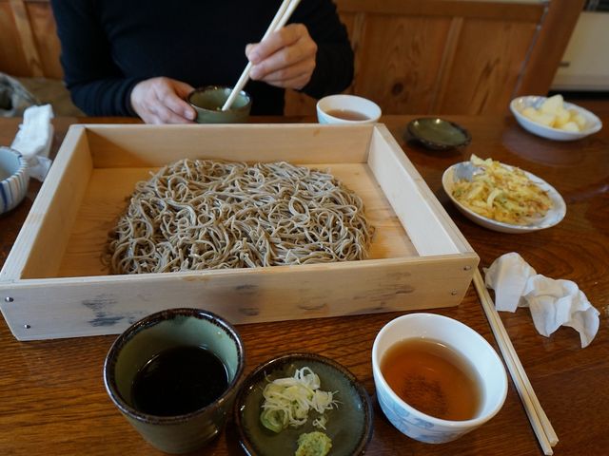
The camera sees the soba noodle pile at a depth of 21.2 inches.
Measured along its longest side, the larger of the soba noodle pile and the white ceramic plate @ 500,225 is the soba noodle pile.
Edge to edge, the white teacup with tea @ 436,377 spans 3.7 inches.
Between the white teacup @ 457,343 and the white ceramic plate @ 500,225, the more distant from the lens is the white ceramic plate.
The white teacup @ 457,343 has a width of 3.6 inches.
Between the crumpled tissue @ 541,297 and the white teacup with tea @ 436,377, the greater distance from the camera belongs to the crumpled tissue.
